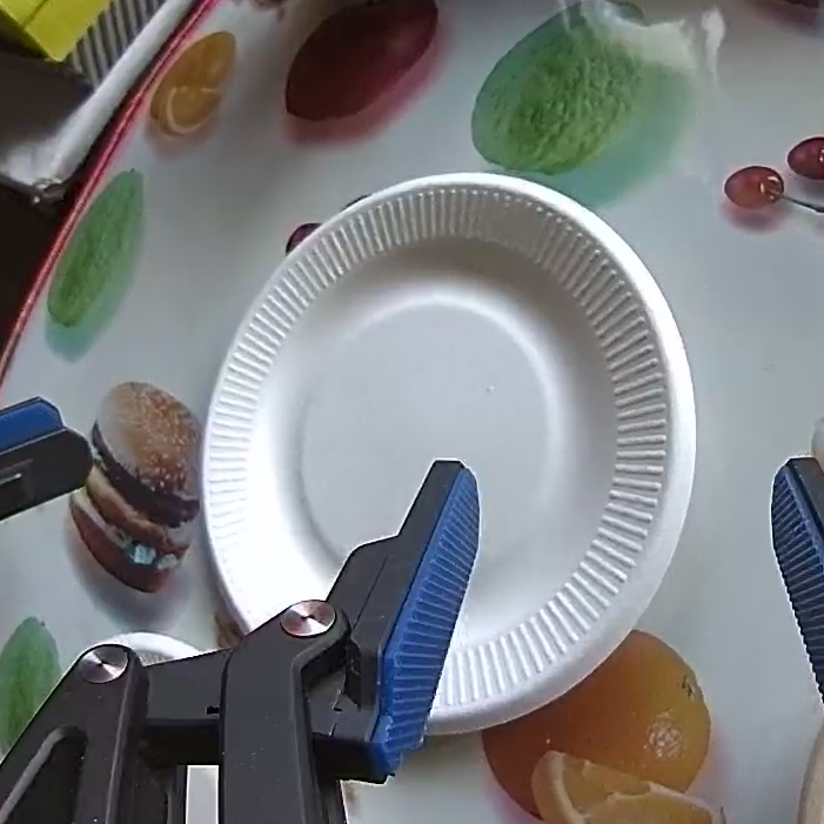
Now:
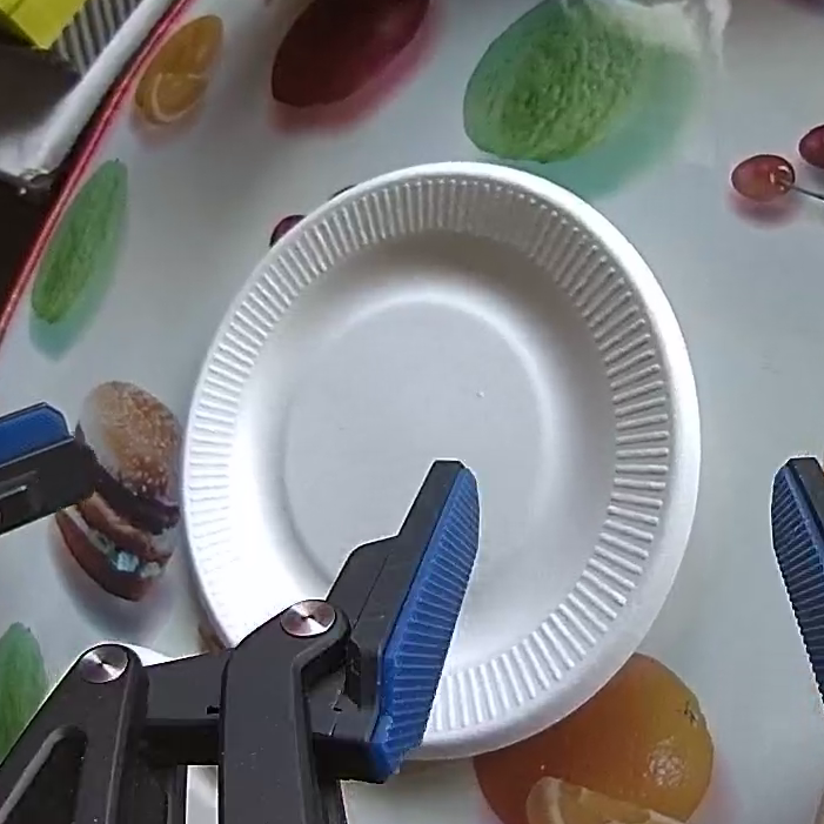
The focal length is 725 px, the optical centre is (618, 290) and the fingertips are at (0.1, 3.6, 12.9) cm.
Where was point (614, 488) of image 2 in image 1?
[615, 474]
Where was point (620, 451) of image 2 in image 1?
[621, 440]
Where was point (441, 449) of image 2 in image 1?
[445, 447]
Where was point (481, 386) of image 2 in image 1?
[490, 382]
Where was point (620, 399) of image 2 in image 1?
[621, 390]
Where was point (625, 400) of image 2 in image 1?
[626, 391]
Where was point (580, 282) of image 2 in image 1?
[583, 284]
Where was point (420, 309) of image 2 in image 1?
[431, 311]
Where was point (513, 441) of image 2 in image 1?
[520, 433]
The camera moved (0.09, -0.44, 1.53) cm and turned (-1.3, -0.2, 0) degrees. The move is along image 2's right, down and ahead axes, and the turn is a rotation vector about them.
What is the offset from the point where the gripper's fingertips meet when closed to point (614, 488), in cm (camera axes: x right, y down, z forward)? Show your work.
In image 1: (615, 474)
Lens distortion: small
With the camera's turn undone = (615, 474) rotated by (1.3, 0.2, 0) degrees = (618, 457)
Parallax in y = 457 - 488 = -31 px
Pixels from centre = 457 - 290 = 167 px
Depth = (focal length * move down - pixels from centre * move ahead) / parallax = (725 * (-0.44) - 167 * 1.53) / (-31) = (-319 - 255.51) / (-31) = -574.51 / (-31) = 18.5 cm
Right of the camera = (x - centre x) * depth / focal length = (614 - 618) * 18.5 / 725 = -0.1 cm
Down from the camera = (y - centre y) * depth / focal length = (488 - 290) * 18.5 / 725 = 5.1 cm
From the fingertips = (right, down, depth) - fingertips = (-0.1, 5.1, 18.5) - (0.1, 3.6, 12.9) = (-0.2, 1.5, 5.6) cm
Between the fingers? no
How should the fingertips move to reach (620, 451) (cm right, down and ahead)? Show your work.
In image 1: (621, 440)
Lens distortion: small
With the camera's turn undone = (621, 440) rotated by (1.3, 0.2, 0) degrees = (624, 423)
Parallax in y = 423 - 451 = -28 px
Pixels from centre = 423 - 290 = 133 px
Depth = (focal length * move down - pixels from centre * move ahead) / parallax = (725 * (-0.44) - 133 * 1.53) / (-28) = (-319 - 203.49) / (-28) = -522.49 / (-28) = 18.7 cm
Right of the camera = (x - centre x) * depth / focal length = (620 - 618) * 18.7 / 725 = 0.1 cm
Down from the camera = (y - centre y) * depth / focal length = (451 - 290) * 18.7 / 725 = 4.2 cm
From the fingertips = (right, down, depth) - fingertips = (0.1, 4.2, 18.7) - (0.1, 3.6, 12.9) = (0.0, 0.6, 5.8) cm
Between the fingers? no
